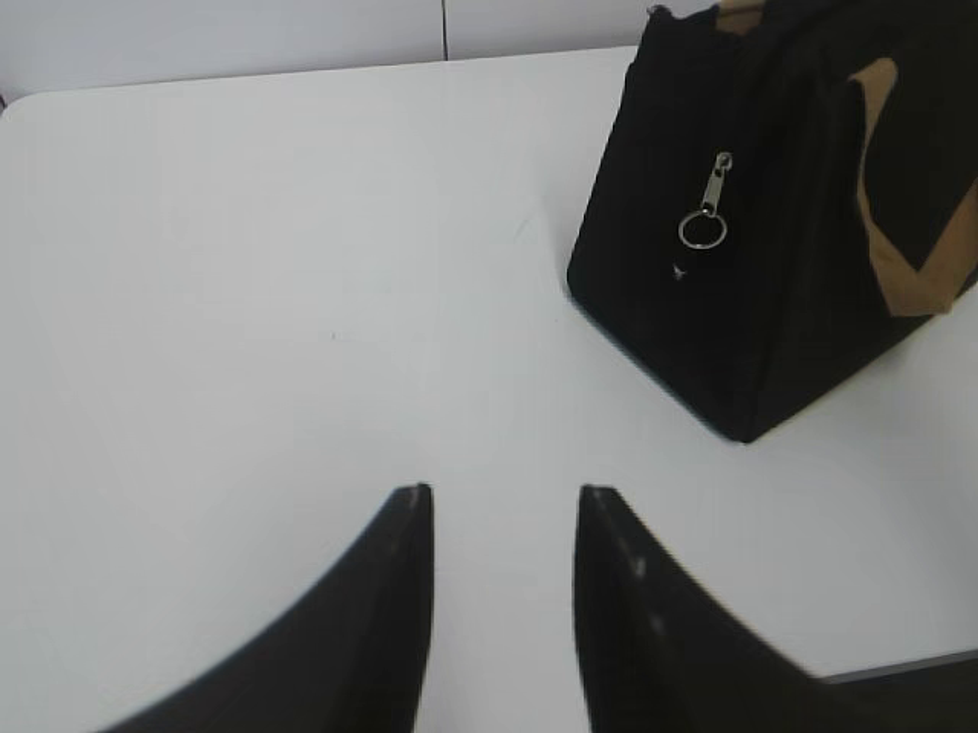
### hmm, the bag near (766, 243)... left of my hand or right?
right

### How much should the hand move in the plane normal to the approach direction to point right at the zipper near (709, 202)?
right 10.9 centimeters, up 0.1 centimeters

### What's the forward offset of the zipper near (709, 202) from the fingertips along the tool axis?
28.6 centimeters

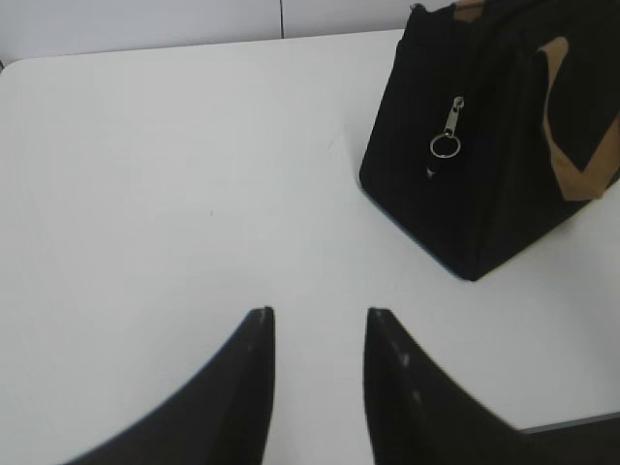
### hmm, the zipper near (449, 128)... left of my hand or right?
right

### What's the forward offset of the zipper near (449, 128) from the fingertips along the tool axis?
28.6 centimeters

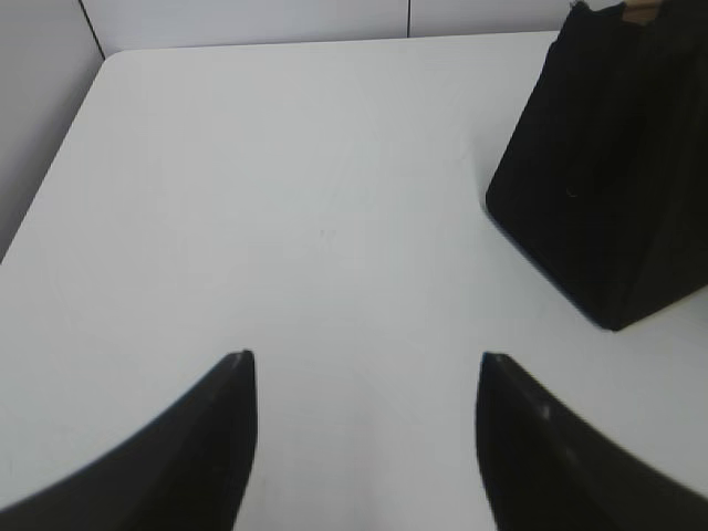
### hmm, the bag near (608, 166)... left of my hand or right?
right

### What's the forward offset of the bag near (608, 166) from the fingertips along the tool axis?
27.2 centimeters

